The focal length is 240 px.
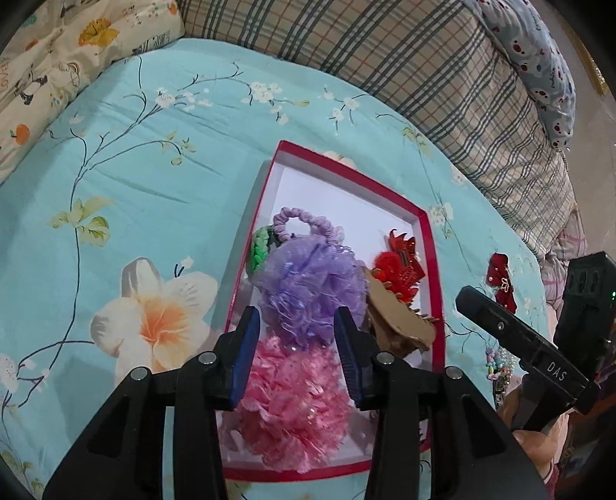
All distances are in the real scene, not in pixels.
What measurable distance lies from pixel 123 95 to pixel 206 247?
0.799 feet

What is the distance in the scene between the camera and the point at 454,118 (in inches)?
12.90

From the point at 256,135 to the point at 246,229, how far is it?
122 millimetres

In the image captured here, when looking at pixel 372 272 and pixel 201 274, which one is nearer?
pixel 201 274

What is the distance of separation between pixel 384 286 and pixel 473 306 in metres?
0.077

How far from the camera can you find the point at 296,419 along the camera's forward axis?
11.0cm

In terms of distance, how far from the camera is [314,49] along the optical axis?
29.0 centimetres

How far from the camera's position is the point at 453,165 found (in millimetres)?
398

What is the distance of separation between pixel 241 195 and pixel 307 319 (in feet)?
0.438

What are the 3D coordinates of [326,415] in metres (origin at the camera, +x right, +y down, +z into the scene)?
(0.019, 0.104, 0.125)

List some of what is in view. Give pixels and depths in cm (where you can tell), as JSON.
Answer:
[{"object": "pink sequined ruffle scrunchie", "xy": [293, 408], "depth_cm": 11.3}, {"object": "fluffy lilac mesh scrunchie", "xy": [308, 281]}, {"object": "red bow clip", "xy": [501, 281]}, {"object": "green knitted hair tie", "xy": [259, 250]}]

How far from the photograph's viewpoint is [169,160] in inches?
7.73

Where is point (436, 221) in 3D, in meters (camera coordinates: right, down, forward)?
(0.227, -0.049, 0.337)

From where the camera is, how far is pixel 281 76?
11.34 inches

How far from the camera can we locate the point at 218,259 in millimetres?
179

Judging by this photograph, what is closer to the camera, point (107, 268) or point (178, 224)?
point (107, 268)

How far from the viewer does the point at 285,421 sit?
0.354 ft

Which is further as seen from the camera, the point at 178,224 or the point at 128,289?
the point at 178,224
